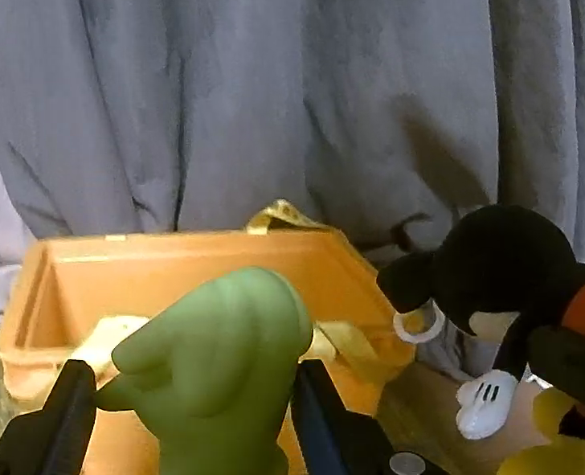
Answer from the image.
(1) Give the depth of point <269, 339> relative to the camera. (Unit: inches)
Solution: 4.3
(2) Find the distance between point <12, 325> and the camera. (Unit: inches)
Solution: 10.9
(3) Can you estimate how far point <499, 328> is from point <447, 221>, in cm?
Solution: 38.0
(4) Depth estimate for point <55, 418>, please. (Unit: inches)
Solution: 3.1
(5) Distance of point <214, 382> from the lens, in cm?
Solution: 10.3
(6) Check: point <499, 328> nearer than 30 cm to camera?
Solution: yes
